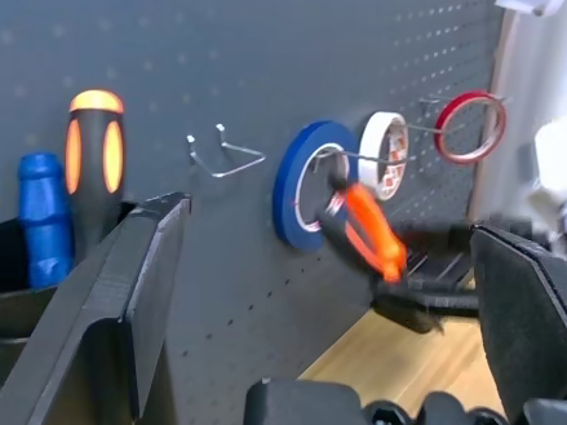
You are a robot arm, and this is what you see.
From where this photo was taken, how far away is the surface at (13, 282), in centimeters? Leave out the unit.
23.8
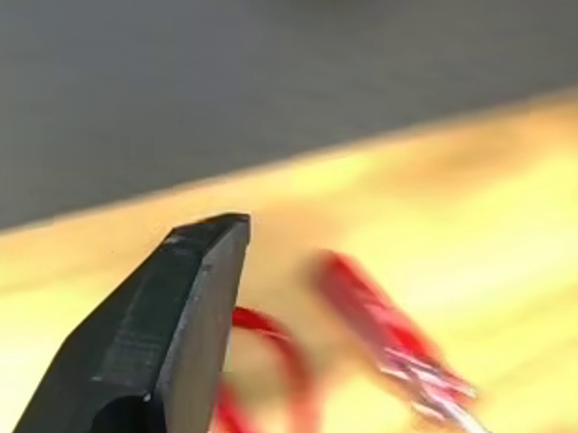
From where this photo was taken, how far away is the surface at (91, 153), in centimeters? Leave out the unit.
30.6
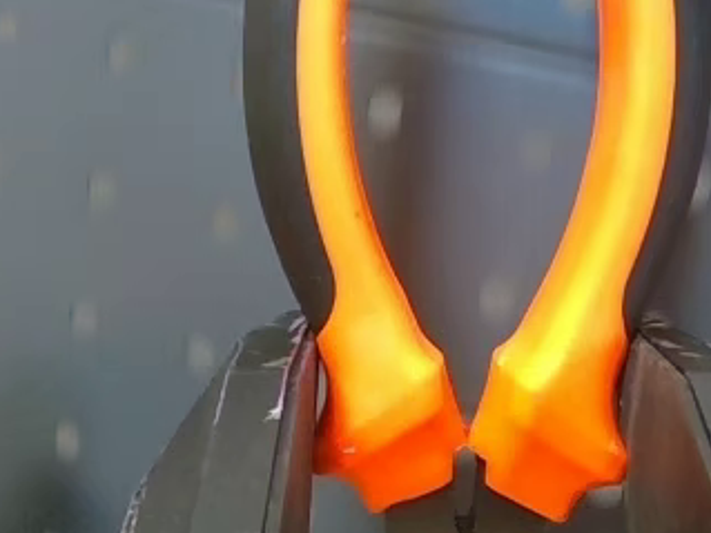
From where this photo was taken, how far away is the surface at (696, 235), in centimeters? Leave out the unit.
13.8
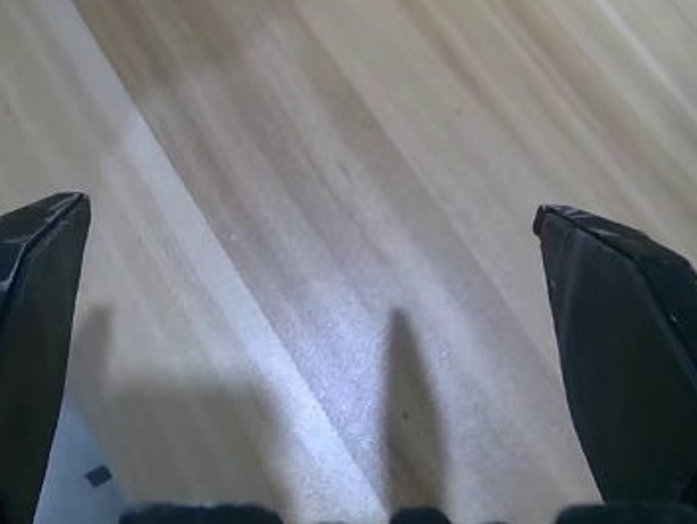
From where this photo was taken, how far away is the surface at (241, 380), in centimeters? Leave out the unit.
20.4
